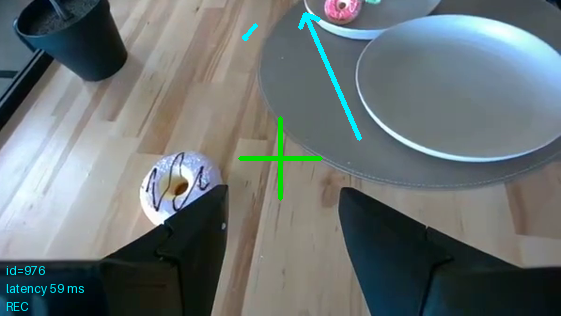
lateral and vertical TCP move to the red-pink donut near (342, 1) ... Right: 104 mm, up: 108 mm
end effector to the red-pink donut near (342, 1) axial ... 390 mm
